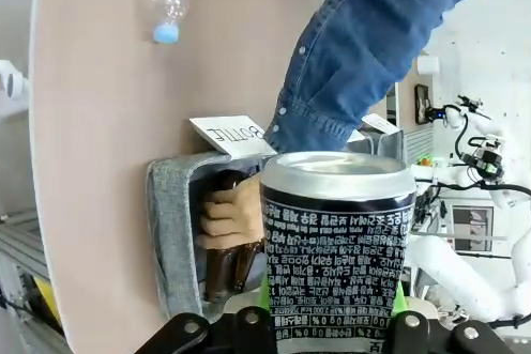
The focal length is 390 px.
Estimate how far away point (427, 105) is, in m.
2.76
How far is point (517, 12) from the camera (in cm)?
303.2
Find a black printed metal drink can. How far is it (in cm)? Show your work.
Location: (336, 273)
Edges: (268, 276), (399, 276)
Apparent size = 399 − 268 = 131 px
True size ≈ 3.9 cm
Distance from the camera = focal length × true size / apparent size = 390 × 3.9 / 131 = 11.6 cm
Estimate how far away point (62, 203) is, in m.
0.37
